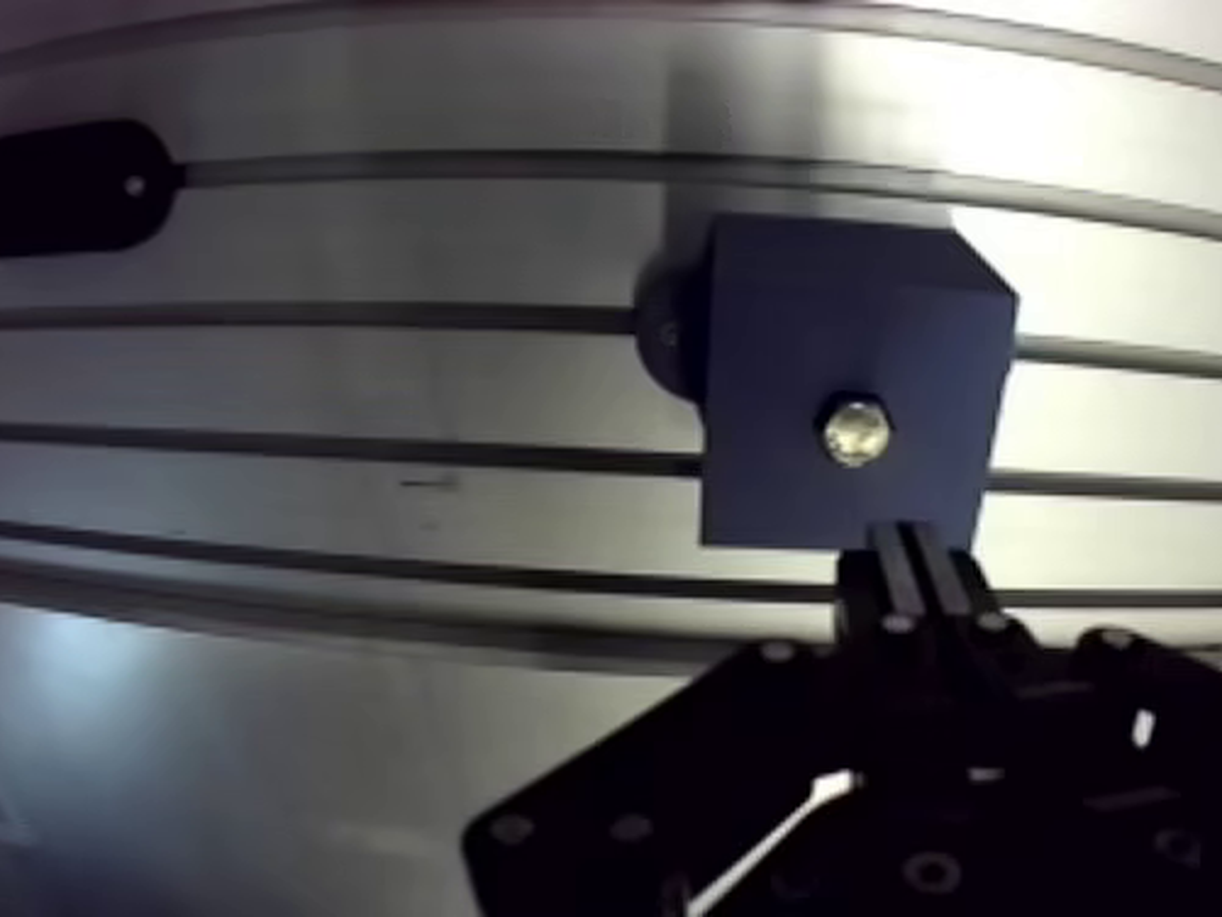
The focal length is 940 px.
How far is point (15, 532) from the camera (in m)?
0.33
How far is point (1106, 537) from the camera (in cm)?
33.1
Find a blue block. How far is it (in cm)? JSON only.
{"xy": [781, 367], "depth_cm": 22.4}
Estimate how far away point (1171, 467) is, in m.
0.32
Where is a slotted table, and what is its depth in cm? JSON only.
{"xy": [440, 101], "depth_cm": 25.6}
